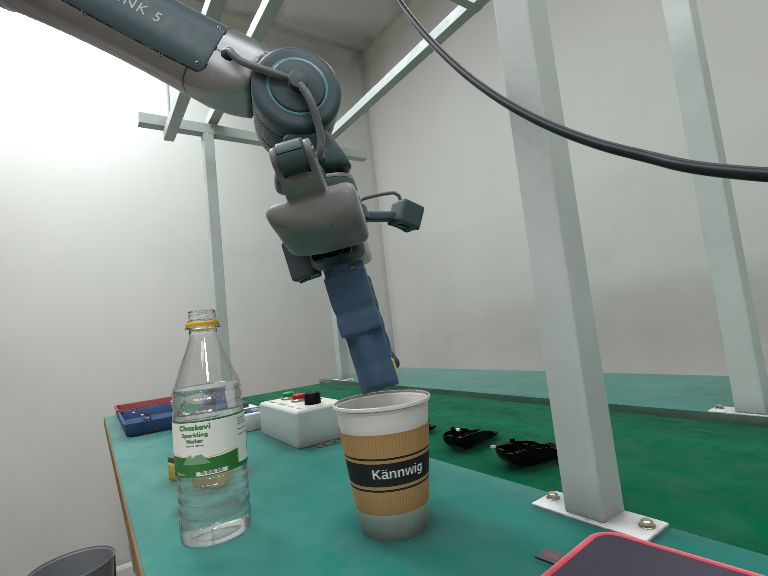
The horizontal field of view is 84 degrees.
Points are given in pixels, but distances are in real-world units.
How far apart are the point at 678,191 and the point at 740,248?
2.838 ft

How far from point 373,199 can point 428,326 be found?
887 mm

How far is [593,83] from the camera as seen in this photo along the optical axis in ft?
5.049

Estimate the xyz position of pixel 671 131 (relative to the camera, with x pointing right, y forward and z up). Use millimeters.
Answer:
(905, 1342, 493)

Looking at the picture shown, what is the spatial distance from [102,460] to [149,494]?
4.953ft

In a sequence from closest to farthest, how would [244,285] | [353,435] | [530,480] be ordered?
[353,435] < [530,480] < [244,285]

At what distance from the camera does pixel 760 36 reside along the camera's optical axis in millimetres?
1159

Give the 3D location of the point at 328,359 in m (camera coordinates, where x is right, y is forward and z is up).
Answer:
(-0.305, 2.340, -0.393)

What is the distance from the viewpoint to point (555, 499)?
391 mm

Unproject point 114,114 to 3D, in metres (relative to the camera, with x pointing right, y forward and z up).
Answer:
(-1.209, 1.912, 0.779)

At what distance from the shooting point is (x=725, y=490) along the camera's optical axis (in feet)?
1.332

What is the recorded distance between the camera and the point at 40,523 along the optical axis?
5.206 feet

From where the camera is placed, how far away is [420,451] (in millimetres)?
364

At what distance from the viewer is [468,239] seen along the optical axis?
206.8 cm

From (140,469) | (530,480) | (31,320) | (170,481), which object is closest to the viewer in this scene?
(530,480)

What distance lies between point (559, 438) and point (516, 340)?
5.095 ft

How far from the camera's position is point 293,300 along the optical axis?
2272mm

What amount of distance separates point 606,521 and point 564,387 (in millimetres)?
107

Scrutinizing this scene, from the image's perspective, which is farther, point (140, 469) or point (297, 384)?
point (297, 384)

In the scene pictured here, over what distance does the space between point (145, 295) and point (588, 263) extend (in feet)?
6.042

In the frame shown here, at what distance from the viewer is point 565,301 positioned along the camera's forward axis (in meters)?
0.359

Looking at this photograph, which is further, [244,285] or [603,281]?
[244,285]
